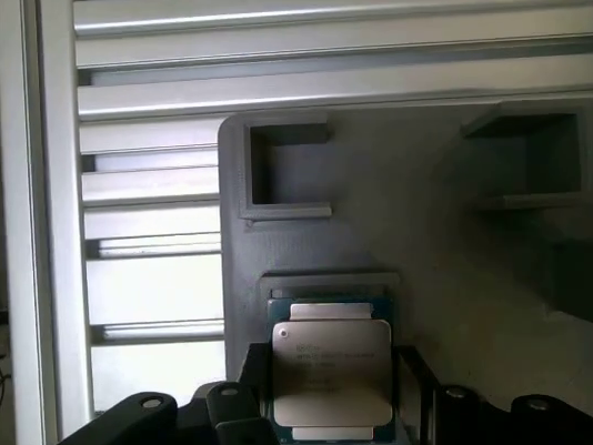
### What is the direct line distance between the surface at [373, 261] and the surface at [420, 214]?
1.1 inches.

### So how far is the surface at [200, 53] from the surface at [94, 243]?
3.9 inches.

### Does the gap between the lens and the surface at [200, 53] exceed 10 inches? (yes/no)
No.

### Find which of the surface at [264, 214] and the surface at [126, 412] lies farther from the camera.
The surface at [264, 214].

### Quick one: depth of the surface at [373, 261]?
7.3 inches.

